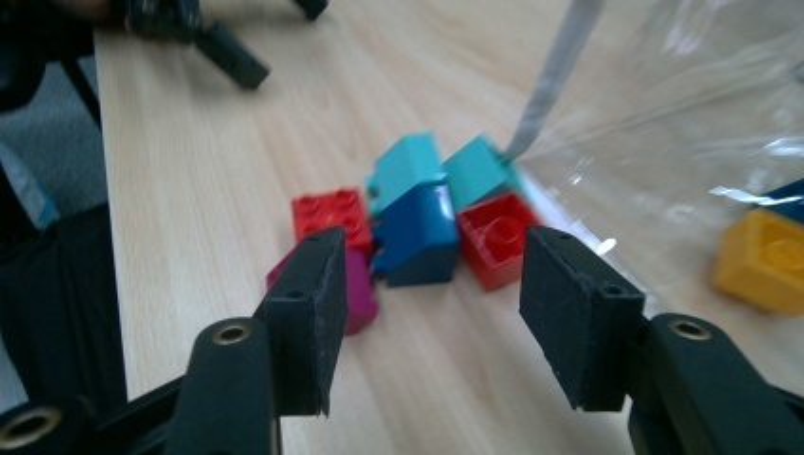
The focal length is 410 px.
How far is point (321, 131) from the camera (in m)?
0.243
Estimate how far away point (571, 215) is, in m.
0.208
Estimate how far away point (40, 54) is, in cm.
30.1
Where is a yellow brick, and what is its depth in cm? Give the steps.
Location: (763, 260)
Edges: (757, 209), (757, 306)
Size in the image = 306 - 209 = 97 px
Real size ~ 4.0 cm
Depth = focal length * real size / size in the image = 410 * 4.0 / 97 = 16.9 cm
